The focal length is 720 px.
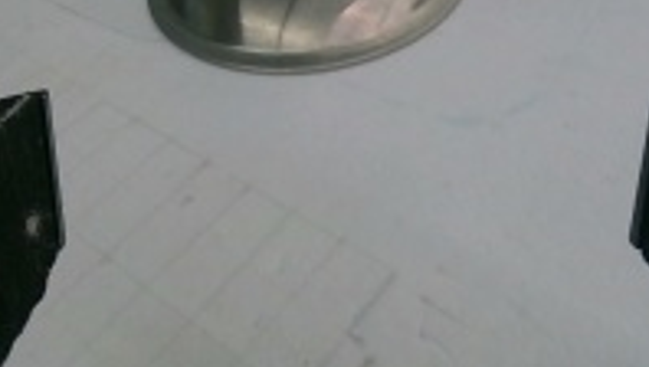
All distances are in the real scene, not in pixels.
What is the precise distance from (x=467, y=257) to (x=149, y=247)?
0.319 ft

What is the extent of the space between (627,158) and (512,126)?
0.036 meters

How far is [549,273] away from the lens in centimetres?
20.8

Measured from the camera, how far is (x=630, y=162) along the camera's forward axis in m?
0.231

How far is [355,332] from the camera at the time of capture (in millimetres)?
201

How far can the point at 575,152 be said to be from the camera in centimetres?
23.6

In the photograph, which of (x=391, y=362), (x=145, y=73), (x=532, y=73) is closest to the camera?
(x=391, y=362)

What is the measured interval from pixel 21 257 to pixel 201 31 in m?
0.218

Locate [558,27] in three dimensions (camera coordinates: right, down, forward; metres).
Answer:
(0.090, -0.060, 0.276)

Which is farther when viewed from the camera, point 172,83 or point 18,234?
point 172,83

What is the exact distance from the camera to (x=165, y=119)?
0.263 meters

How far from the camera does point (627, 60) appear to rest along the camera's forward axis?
0.261 metres

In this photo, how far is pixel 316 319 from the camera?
0.674ft

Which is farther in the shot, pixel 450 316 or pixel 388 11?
pixel 388 11

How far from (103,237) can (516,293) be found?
0.127 meters

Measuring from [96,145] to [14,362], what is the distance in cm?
8.4

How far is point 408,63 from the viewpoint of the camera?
270mm

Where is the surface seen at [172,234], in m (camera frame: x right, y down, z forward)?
(-0.049, 0.016, 0.228)

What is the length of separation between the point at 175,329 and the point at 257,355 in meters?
0.026

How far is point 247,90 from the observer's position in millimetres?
269

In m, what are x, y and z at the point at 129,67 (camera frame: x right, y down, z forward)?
(-0.080, -0.048, 0.285)

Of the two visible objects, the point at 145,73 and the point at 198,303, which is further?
the point at 145,73

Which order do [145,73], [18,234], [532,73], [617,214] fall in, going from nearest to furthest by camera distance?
[18,234] < [617,214] < [532,73] < [145,73]
